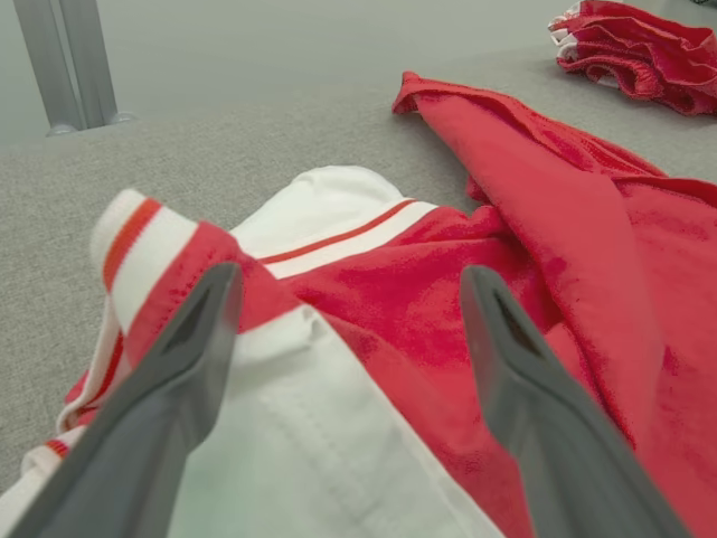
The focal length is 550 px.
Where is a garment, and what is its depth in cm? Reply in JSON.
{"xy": [714, 318], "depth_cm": 23.3}
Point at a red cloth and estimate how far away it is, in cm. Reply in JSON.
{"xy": [664, 57], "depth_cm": 40.4}
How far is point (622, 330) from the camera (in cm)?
19.6
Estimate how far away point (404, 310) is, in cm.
21.8
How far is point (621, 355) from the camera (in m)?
0.190
